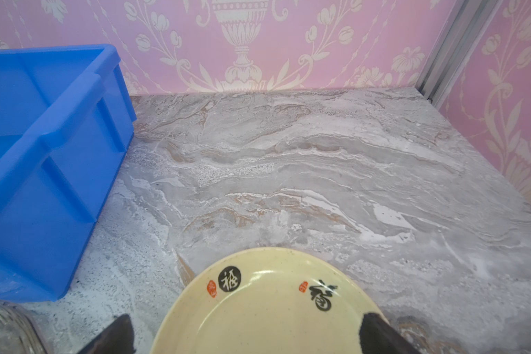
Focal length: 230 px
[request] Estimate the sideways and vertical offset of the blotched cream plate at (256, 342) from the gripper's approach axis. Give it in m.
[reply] 0.008 m right; 0.066 m down.
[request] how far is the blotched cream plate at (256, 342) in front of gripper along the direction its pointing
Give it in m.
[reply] 0.037 m.
